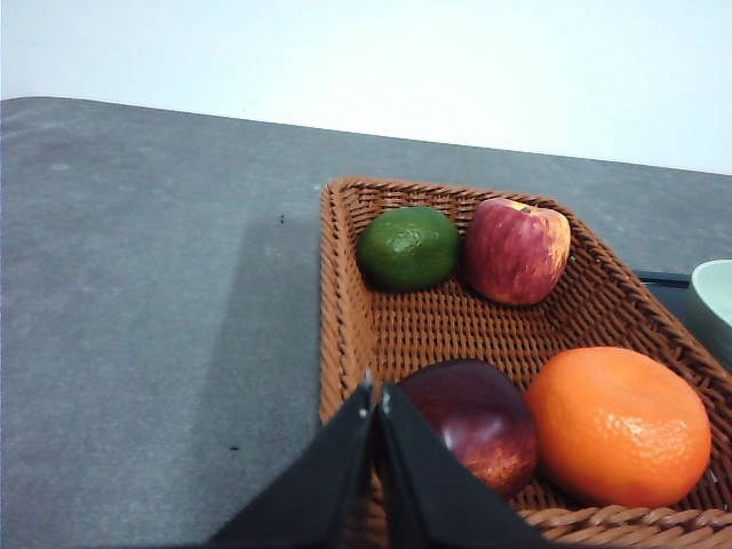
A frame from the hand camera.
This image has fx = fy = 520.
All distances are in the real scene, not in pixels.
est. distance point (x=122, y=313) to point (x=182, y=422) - 101 millimeters
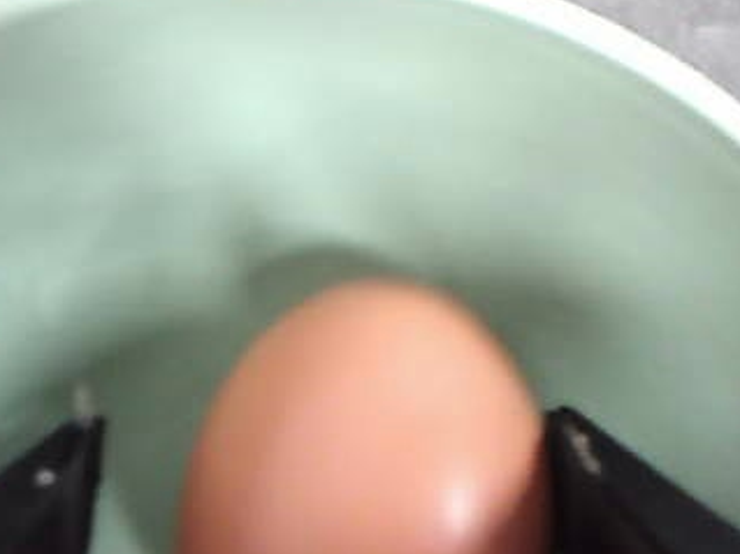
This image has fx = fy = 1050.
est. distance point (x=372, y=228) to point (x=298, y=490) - 43 millimeters
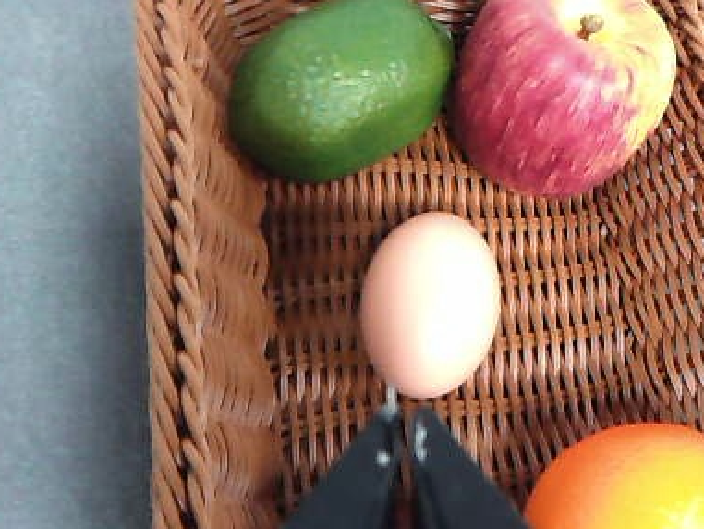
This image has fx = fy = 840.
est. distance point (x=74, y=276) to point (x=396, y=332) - 111 millimeters
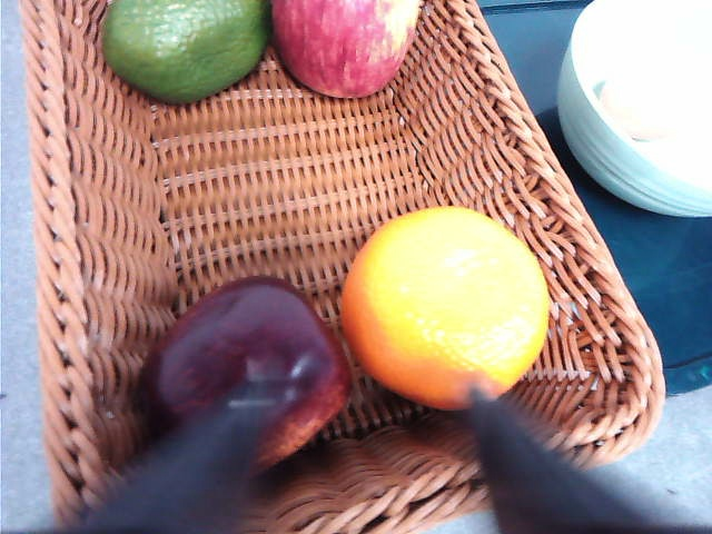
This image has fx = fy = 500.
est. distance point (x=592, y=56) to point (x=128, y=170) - 249 millimeters
